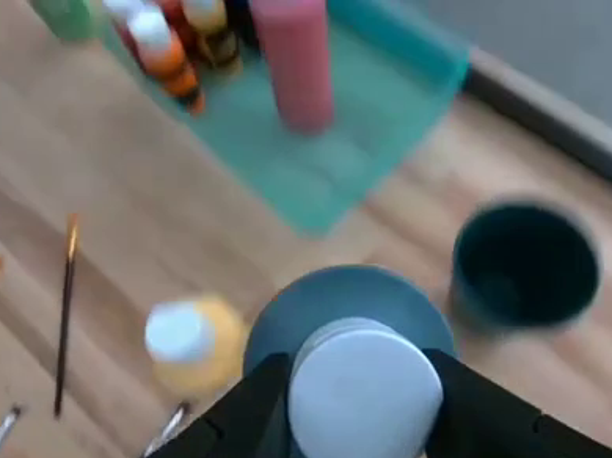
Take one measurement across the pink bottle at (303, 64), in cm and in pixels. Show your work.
Physical size ≈ 4.4 cm
Edges: (268, 67), (328, 63)
Size in the image = √((328 − 268)² + (67 − 63)²) = 60 px
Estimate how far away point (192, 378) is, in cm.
25.9
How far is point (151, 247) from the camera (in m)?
0.429
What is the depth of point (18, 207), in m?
0.453
